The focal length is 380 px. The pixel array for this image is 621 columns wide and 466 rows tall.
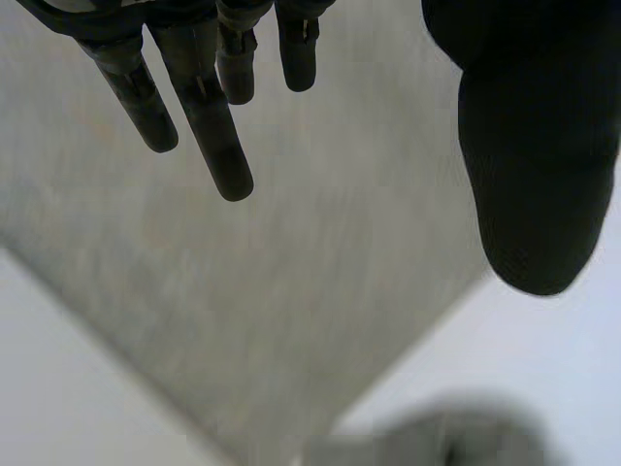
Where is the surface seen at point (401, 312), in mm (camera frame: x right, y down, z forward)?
(148, 125, 628)

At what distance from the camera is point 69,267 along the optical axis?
0.55 meters

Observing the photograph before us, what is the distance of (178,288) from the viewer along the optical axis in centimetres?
57.7

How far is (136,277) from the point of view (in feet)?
1.86

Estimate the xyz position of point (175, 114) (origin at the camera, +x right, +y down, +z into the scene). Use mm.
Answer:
(-205, -184, 571)

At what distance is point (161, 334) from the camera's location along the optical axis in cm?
57.4

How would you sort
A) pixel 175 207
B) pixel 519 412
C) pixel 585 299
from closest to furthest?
1. pixel 519 412
2. pixel 585 299
3. pixel 175 207

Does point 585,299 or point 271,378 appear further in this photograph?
point 271,378

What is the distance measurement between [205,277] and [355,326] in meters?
0.25

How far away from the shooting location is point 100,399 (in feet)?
1.71

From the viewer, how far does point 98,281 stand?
56.0 cm

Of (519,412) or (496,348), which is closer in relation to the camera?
(519,412)

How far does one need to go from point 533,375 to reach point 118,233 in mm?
581

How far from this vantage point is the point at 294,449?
603 mm

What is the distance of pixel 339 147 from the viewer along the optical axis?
24.05 inches

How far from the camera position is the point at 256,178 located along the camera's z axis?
0.59 meters

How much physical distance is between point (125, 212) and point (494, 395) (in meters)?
0.56

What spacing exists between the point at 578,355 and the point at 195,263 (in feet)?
1.66

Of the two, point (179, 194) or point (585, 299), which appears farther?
point (179, 194)

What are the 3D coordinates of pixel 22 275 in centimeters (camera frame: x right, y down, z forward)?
(-41.5, 5.6, 54.2)

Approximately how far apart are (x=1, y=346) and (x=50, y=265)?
11.9 cm

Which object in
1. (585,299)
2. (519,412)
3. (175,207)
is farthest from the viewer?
(175,207)

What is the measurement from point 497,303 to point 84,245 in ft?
2.11
